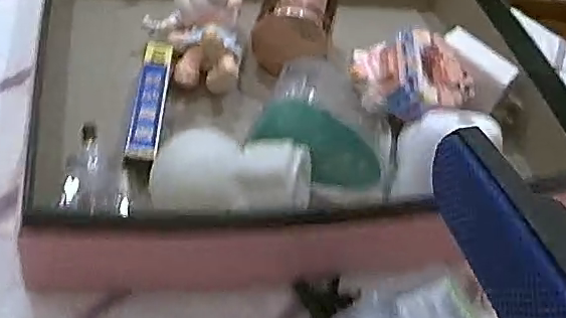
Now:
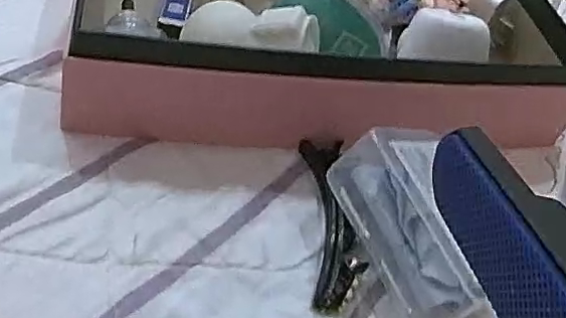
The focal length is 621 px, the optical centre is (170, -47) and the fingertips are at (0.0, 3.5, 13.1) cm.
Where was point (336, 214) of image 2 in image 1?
out of view
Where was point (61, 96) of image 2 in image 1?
[21, 250]
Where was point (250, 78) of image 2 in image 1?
[235, 236]
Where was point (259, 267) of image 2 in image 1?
out of view
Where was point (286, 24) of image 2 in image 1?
[273, 169]
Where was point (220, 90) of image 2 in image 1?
[200, 251]
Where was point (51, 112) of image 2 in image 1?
[12, 267]
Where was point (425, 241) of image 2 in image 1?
out of view
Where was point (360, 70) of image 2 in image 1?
[359, 218]
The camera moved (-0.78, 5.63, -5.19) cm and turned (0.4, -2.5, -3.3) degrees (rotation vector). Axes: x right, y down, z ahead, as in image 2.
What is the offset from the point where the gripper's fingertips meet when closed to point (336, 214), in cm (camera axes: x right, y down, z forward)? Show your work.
Match in image 1: out of view, so can't triangulate
Depth ≈ 24.7 cm
Right of the camera ≈ 7.2 cm
Down from the camera ≈ 11.4 cm
Offset = (right, down, depth) - fingertips = (7.2, 11.4, 24.7) - (0.0, 3.5, 13.1) = (7.2, 7.9, 11.6) cm
Between the fingers? no
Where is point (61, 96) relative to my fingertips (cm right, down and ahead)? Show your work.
Match in image 1: (21, 250)
Lens distortion: too large to triangulate
Depth ≈ 27.1 cm
Right of the camera ≈ -4.9 cm
Down from the camera ≈ 6.4 cm
Offset = (right, down, depth) - fingertips = (-4.9, 6.4, 27.1) - (0.0, 3.5, 13.1) = (-4.9, 2.9, 14.0) cm
Between the fingers? no
